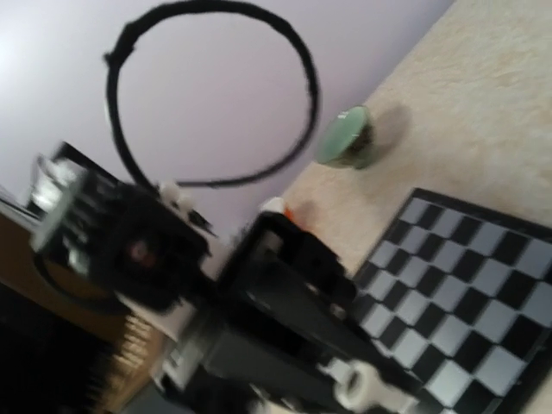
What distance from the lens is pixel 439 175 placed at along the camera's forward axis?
54.3 centimetres

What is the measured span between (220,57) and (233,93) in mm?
78

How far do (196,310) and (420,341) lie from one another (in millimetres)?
267

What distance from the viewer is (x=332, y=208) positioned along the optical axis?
0.727m

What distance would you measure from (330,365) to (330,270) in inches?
11.26

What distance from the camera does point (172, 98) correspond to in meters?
0.869

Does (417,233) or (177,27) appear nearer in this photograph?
(417,233)

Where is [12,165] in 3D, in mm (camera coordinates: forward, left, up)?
(883, 571, 93)

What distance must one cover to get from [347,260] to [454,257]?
7.94 inches

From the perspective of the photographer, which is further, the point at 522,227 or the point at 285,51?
the point at 285,51

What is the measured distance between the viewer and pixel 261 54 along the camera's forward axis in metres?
0.851

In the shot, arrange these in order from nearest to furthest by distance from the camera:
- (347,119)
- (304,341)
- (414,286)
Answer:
(304,341) → (414,286) → (347,119)

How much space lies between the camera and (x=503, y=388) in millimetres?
298

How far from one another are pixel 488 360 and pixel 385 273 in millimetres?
182

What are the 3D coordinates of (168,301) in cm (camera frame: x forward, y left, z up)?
(16.0, 3.9, -3.5)

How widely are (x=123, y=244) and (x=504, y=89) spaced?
551 millimetres

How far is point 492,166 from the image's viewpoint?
1.547 ft

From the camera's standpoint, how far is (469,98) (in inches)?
22.84

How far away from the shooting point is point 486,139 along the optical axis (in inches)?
19.93

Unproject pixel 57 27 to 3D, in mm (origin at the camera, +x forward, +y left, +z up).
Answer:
(772, 419, 351)

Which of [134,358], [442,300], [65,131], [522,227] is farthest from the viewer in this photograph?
[134,358]

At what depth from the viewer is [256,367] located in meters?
0.162

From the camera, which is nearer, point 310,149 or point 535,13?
point 535,13
